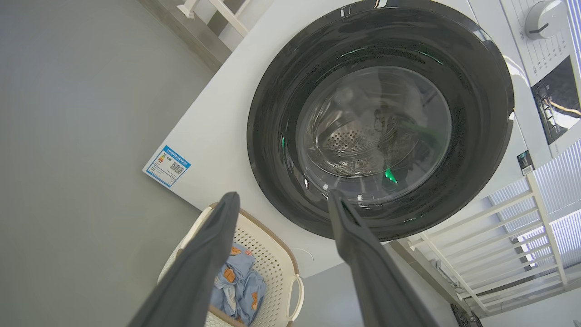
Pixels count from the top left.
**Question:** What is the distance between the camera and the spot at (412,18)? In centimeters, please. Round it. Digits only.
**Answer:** 31

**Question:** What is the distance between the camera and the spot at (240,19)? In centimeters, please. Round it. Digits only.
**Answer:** 106

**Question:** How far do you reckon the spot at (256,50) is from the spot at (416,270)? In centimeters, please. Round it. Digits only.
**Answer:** 203

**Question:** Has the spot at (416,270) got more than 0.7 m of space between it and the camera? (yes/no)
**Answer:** Yes.

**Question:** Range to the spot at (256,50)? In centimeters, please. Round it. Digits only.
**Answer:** 37

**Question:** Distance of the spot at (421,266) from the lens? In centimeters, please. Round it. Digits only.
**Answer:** 175

